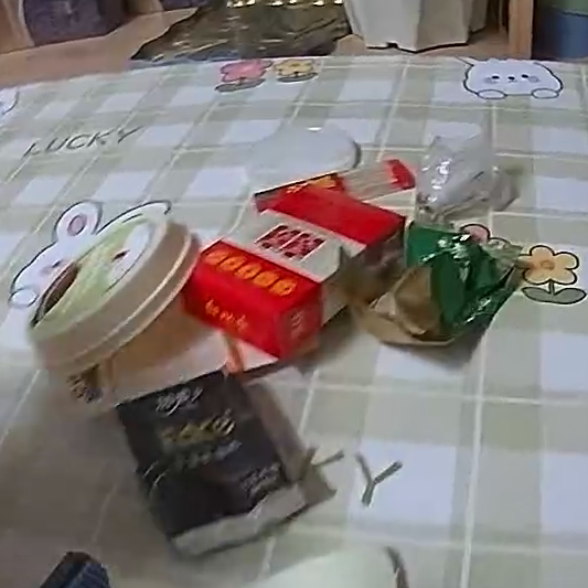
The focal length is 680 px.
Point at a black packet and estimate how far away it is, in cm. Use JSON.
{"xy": [215, 478], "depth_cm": 22.2}
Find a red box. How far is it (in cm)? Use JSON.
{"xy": [258, 282], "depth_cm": 26.0}
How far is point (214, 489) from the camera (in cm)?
21.9
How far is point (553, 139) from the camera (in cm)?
39.2
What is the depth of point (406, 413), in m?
0.259
